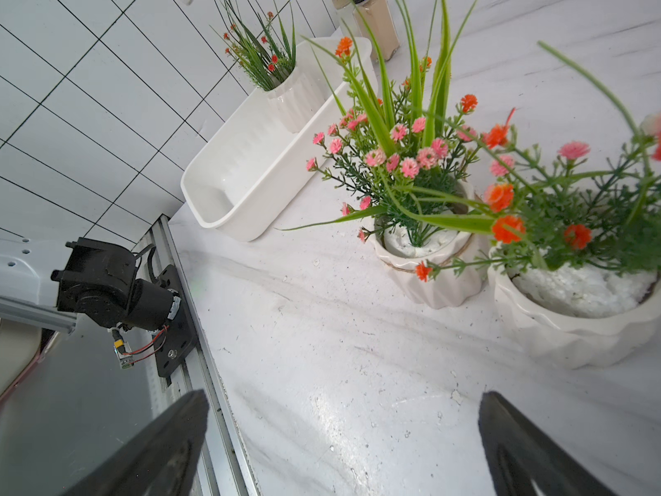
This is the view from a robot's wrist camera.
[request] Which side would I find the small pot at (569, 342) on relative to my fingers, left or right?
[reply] right
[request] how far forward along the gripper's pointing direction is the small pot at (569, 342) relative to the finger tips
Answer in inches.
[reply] 2.0
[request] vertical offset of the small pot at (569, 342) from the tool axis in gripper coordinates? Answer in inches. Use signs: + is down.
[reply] 0.8
